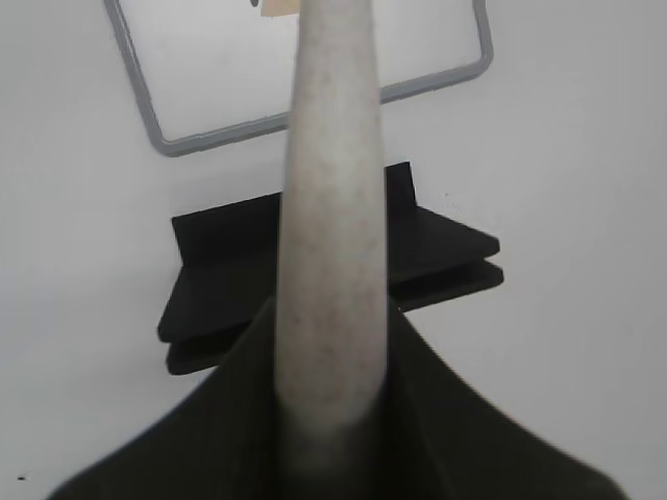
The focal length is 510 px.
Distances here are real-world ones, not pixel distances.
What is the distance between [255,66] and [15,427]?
274 millimetres

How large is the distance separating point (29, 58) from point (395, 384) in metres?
0.302

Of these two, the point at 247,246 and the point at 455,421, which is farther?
the point at 247,246

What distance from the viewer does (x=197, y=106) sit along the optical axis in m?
0.308

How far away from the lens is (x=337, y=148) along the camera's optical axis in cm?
8.4

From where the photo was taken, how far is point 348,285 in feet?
0.274

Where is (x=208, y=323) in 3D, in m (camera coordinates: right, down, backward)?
(-0.055, 0.040, -0.223)

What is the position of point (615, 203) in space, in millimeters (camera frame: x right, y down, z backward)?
(201, -20, -370)

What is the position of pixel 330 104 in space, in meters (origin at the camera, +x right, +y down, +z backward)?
(-0.001, -0.021, -0.085)

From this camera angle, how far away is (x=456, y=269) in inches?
9.40

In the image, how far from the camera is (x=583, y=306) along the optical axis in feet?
1.252

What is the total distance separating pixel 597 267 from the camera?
37.8 centimetres

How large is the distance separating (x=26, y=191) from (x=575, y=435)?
1.391 ft

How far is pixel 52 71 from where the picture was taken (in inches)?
11.61

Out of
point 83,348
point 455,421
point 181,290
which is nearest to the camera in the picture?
point 455,421

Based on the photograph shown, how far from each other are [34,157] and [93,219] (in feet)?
0.154

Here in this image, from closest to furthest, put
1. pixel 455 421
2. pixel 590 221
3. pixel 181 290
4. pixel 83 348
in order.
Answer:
pixel 455 421
pixel 181 290
pixel 83 348
pixel 590 221

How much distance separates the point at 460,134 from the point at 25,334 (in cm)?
30.4

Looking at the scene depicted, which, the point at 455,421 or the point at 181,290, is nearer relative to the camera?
the point at 455,421

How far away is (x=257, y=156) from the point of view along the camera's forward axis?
323 mm

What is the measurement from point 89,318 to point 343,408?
286 mm

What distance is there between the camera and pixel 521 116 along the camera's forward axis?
0.346m

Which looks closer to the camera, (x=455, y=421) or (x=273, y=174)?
(x=455, y=421)
